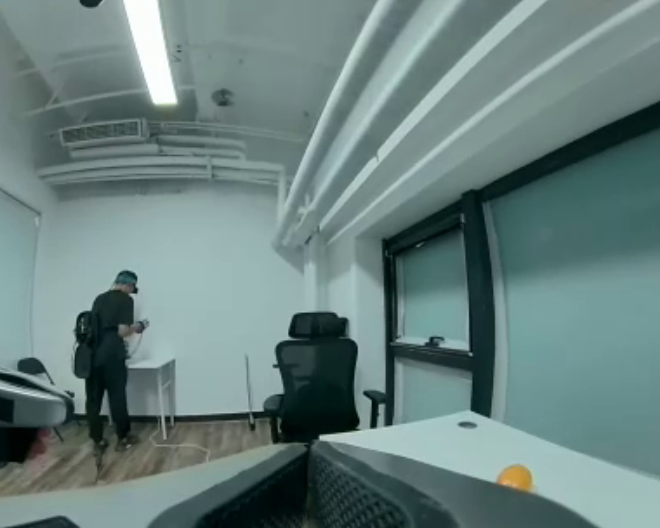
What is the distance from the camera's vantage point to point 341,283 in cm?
244.4

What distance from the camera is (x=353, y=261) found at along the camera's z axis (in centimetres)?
219.3

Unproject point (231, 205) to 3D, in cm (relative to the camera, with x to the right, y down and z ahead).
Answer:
(-116.1, -72.2, 305.7)

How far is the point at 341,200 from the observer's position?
217.2 centimetres

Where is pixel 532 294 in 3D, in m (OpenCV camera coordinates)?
(0.943, 0.107, 1.067)

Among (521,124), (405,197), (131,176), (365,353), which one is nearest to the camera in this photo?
(521,124)

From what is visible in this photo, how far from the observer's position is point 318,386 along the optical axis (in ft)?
4.89

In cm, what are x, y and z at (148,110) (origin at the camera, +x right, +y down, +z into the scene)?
(-191.1, -176.1, 238.2)

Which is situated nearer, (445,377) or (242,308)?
(445,377)

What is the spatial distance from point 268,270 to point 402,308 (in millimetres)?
1644

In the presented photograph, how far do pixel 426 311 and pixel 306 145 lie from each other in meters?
2.48

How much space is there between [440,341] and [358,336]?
659 millimetres

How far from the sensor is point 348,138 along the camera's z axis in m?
1.47

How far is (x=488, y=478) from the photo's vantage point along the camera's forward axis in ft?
1.42

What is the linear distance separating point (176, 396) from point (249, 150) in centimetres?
295.8

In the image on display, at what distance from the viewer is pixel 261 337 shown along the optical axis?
2827 millimetres

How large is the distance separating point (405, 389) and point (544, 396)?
1.16m

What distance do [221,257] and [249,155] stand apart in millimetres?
1262

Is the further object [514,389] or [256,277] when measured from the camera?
[256,277]

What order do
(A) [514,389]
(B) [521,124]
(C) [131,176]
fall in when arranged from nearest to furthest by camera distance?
(B) [521,124], (A) [514,389], (C) [131,176]

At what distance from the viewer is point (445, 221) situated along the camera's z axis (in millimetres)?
1576

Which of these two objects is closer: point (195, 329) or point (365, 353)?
point (365, 353)

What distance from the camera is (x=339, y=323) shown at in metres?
1.71
